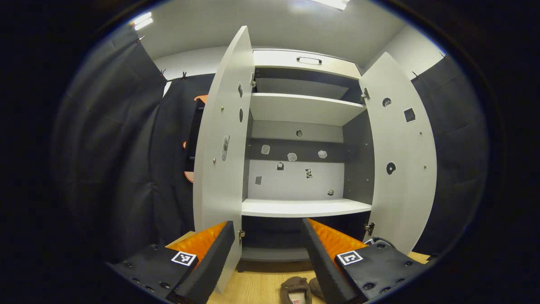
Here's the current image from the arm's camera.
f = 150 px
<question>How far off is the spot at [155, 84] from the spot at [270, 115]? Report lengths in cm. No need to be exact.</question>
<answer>96 cm</answer>
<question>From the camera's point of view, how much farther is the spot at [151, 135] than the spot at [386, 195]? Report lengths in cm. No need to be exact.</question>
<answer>38 cm</answer>
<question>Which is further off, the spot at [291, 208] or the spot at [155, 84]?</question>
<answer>The spot at [155, 84]</answer>
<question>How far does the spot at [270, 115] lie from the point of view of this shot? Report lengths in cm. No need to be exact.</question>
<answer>70 cm</answer>
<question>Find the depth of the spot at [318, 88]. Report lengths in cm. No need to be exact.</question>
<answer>67 cm</answer>
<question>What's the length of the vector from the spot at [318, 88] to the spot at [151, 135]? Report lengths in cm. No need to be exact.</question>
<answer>109 cm</answer>
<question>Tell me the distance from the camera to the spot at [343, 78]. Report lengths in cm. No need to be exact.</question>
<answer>55 cm</answer>
